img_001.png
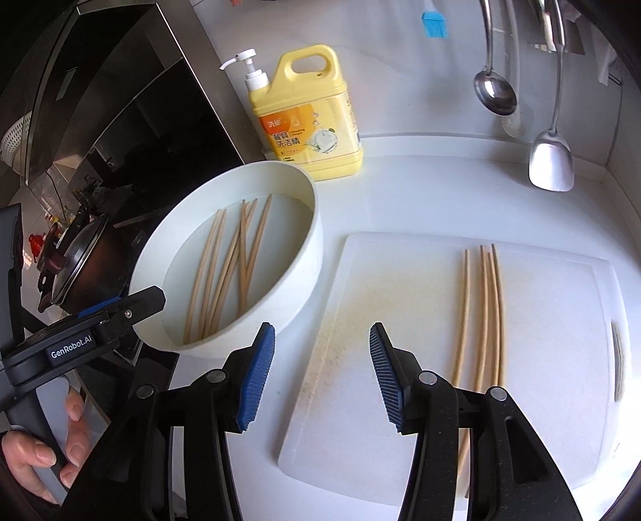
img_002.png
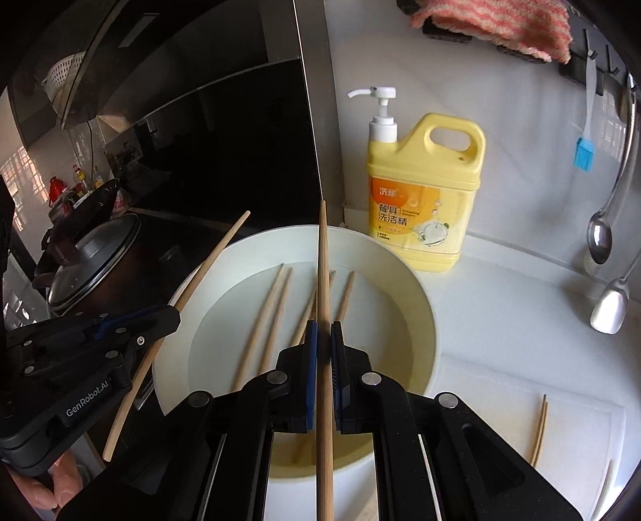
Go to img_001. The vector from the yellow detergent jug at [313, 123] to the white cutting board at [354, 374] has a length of 31.9 cm.
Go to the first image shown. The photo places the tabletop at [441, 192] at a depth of 31.0 cm.
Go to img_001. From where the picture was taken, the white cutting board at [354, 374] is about 20.5 cm away.
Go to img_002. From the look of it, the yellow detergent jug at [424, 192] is 25.5 cm from the camera.
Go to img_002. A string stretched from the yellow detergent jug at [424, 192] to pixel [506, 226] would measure 17.9 cm.
